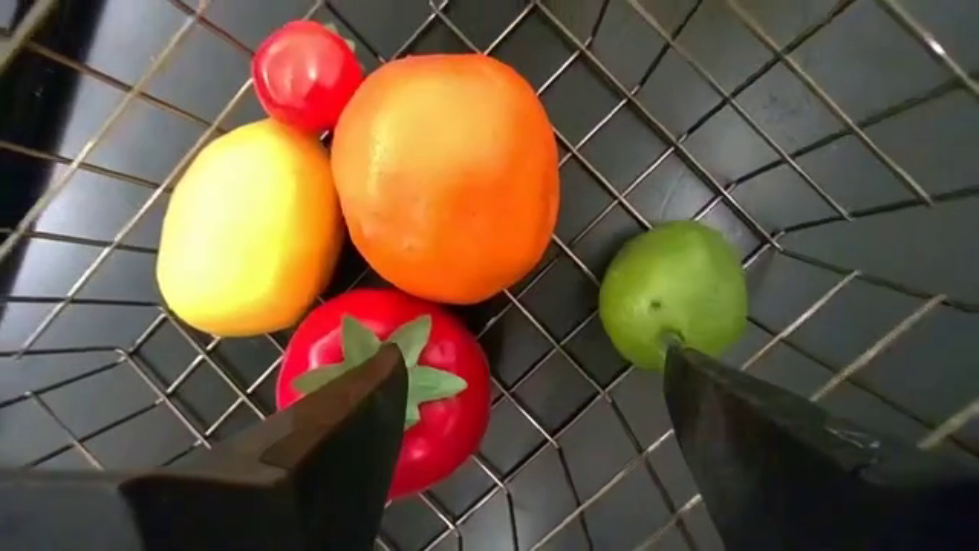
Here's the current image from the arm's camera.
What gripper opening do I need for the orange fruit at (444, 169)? ~65 mm.
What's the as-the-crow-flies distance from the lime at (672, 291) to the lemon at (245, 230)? ~131 mm.
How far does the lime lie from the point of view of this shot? ~146 mm.
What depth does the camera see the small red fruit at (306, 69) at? ~148 mm.
